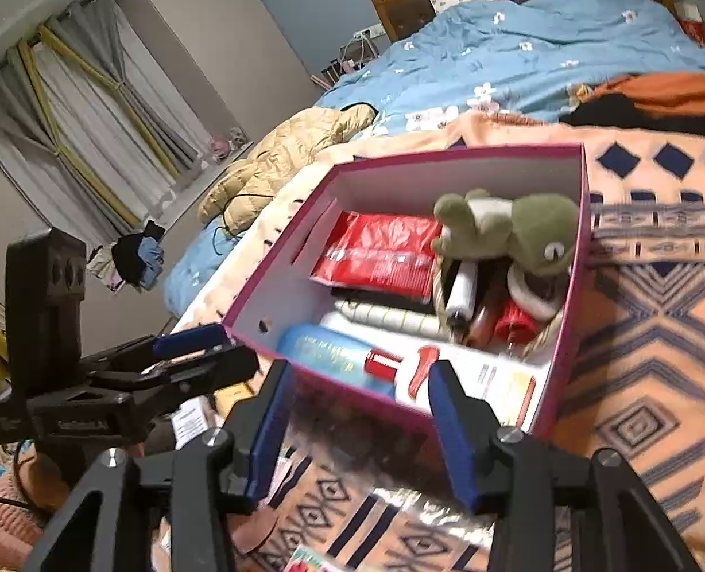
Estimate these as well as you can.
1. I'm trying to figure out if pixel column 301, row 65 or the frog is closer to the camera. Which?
frog
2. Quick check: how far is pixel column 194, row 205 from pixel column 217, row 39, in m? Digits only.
1.26
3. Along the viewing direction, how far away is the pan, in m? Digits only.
Not found
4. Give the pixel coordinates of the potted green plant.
Not found
